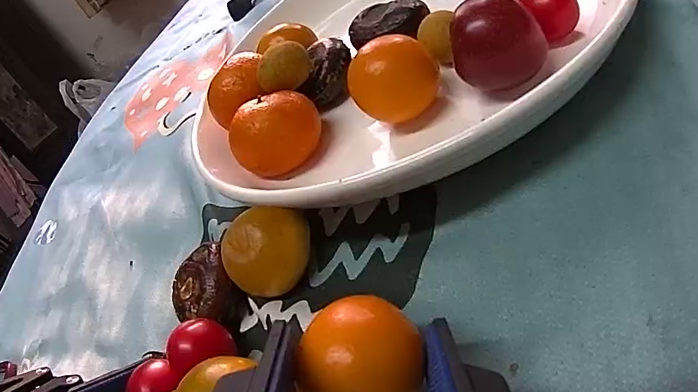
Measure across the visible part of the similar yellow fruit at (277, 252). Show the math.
Physical size ≈ 3.7 cm
Opposite edges: (221, 252), (310, 252)
Size in the image = 310 − 221 = 89 px
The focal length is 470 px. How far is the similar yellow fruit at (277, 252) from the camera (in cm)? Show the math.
Depth = focal length × physical size / size in the image = 470 × 3.7 / 89 = 19.5 cm
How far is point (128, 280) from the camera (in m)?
0.28
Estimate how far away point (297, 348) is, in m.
0.12
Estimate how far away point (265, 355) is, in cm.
10.4
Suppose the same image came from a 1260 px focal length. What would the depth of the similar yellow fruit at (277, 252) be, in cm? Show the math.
Depth = focal length × physical size / size in the image = 1260 × 3.7 / 89 = 52.4 cm
